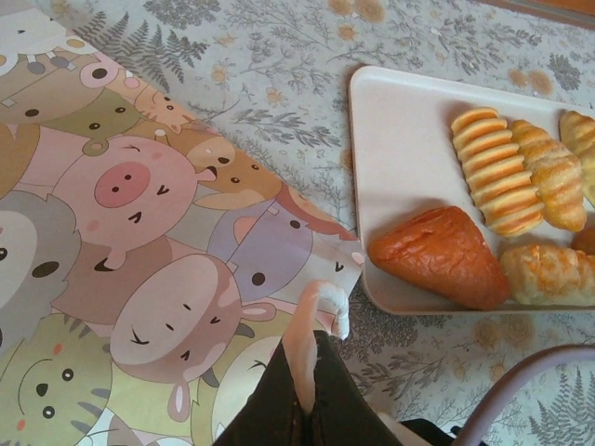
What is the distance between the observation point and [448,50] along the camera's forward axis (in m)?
0.46

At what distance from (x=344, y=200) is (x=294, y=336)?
0.28 m

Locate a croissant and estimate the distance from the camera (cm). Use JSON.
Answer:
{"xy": [550, 175], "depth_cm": 39.2}

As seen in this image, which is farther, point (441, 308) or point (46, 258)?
point (441, 308)

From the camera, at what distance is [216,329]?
0.582ft

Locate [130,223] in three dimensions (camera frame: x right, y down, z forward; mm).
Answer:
(-100, 1, 217)

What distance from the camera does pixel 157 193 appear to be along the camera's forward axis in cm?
22.9

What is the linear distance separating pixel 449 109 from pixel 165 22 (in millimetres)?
328

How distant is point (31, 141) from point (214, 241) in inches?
6.12

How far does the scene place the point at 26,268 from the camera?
0.20 m

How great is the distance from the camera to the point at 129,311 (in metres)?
0.18

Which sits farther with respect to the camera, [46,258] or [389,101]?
[389,101]

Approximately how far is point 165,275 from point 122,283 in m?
0.02

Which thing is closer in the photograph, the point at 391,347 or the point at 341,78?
the point at 391,347

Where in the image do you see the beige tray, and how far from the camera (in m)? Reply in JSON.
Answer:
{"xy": [400, 139], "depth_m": 0.397}

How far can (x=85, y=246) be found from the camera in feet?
0.68

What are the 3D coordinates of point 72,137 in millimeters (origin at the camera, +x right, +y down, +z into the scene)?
(-158, -60, 252)

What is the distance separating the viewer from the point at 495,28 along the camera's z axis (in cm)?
50.1

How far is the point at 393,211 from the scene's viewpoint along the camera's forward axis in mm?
368
